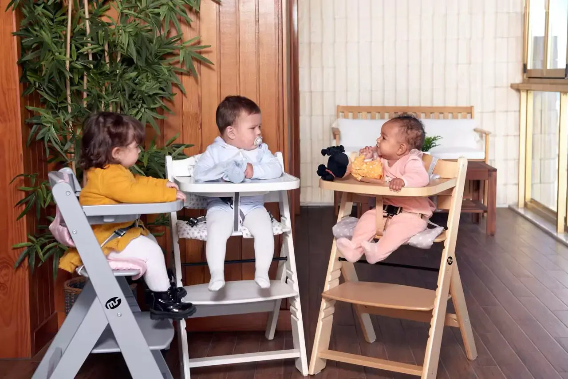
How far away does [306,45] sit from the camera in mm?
6383

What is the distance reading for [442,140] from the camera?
241 inches

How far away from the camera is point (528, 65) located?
6117 mm

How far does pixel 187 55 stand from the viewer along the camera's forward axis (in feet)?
9.20

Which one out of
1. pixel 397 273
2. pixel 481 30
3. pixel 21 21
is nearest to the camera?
pixel 21 21

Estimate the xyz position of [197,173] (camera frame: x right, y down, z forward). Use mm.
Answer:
(-317, -60, 2447)

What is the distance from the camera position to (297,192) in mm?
6008

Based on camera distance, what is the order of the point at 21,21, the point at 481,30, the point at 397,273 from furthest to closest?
the point at 481,30 → the point at 397,273 → the point at 21,21

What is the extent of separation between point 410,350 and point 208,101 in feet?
4.54

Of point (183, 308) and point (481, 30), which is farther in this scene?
point (481, 30)

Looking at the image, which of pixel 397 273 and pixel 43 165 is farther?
pixel 397 273

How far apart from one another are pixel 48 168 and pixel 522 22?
4839mm

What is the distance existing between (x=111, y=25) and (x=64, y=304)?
1.25 meters

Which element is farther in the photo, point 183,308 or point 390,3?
point 390,3

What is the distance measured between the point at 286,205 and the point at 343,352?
24.6 inches

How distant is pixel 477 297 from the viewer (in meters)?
3.59

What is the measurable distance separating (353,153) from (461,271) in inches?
65.7

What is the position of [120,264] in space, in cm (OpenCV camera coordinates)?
(-53, 24, 217)

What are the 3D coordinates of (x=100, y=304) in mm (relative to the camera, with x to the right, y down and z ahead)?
(-573, 359, 2094)

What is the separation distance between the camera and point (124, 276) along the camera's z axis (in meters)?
2.21

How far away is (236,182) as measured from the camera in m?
2.35

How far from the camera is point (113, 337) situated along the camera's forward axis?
7.34ft

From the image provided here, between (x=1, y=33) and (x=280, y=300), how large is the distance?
61.6 inches
